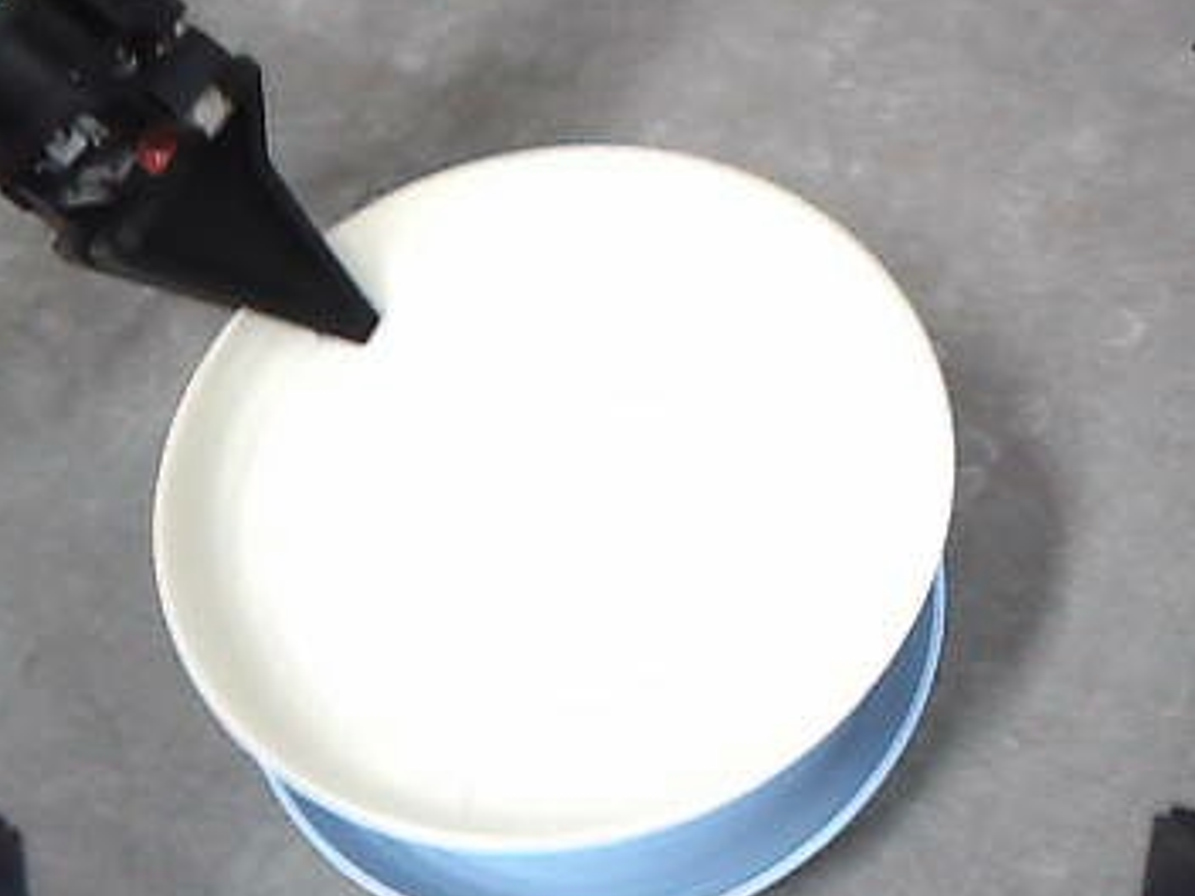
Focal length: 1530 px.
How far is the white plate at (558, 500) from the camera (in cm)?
37.5
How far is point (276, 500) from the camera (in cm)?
39.9
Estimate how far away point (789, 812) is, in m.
0.367
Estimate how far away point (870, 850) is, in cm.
40.0
